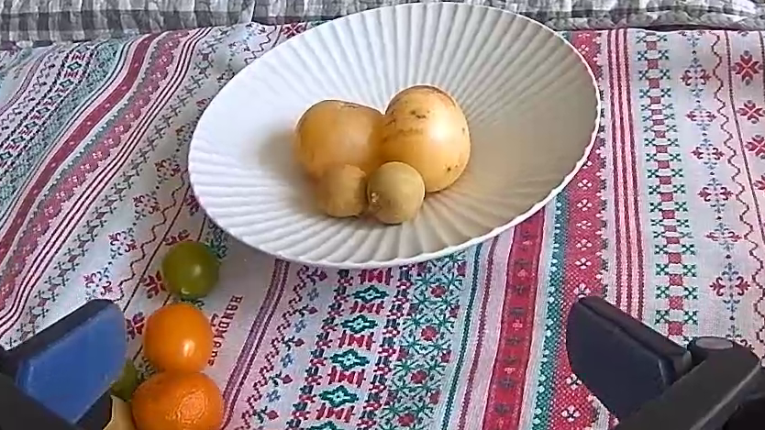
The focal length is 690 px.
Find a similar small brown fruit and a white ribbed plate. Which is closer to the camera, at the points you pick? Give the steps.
Similar small brown fruit: pixel (394, 190), depth ≈ 30.3 cm
White ribbed plate: pixel (522, 87), depth ≈ 36.0 cm
Depths: 30.3 < 36.0
Closer to the camera: similar small brown fruit
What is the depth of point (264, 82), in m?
0.405
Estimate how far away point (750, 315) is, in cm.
24.4
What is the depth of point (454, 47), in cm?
40.1
